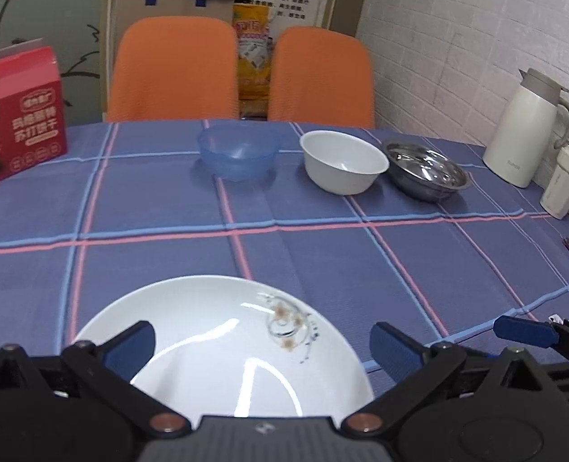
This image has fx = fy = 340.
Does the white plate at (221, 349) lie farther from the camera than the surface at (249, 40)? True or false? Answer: false
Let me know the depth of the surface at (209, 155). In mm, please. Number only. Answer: 357
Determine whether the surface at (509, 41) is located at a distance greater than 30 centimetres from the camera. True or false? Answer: true
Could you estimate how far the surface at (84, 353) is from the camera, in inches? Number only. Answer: 3.1
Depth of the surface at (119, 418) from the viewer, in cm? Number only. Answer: 5.4
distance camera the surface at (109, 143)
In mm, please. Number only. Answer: 418
